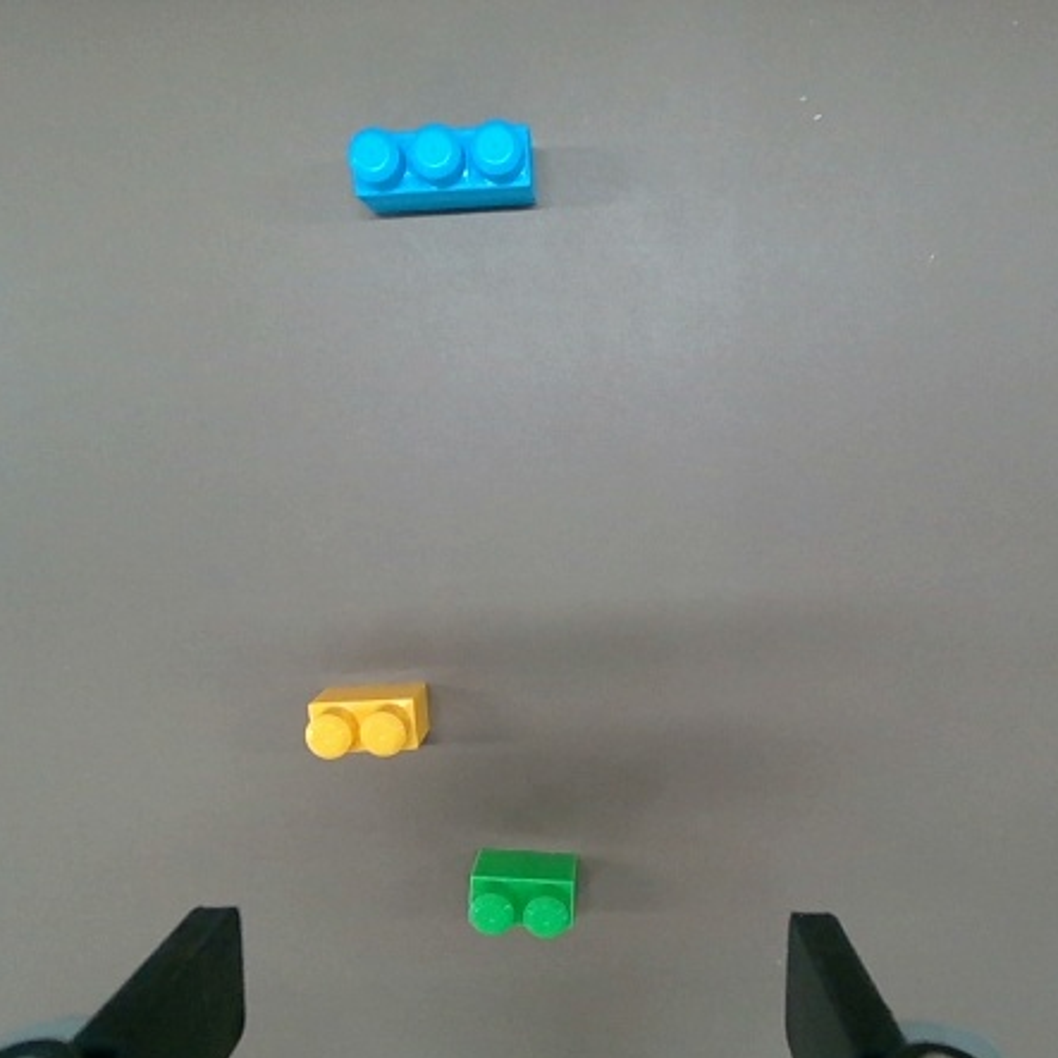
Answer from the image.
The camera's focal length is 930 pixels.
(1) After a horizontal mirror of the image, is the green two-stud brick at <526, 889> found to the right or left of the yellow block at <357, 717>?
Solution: left
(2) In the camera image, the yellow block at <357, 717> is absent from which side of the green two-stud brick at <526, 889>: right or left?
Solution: right
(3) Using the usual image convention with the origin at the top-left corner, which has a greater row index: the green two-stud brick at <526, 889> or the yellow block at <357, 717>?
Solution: the green two-stud brick
